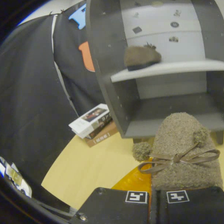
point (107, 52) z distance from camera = 33 cm.
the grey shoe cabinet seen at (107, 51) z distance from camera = 33 cm.
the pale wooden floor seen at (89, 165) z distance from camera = 50 cm.
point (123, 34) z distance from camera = 43 cm.
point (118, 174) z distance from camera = 40 cm.
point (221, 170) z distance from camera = 21 cm.
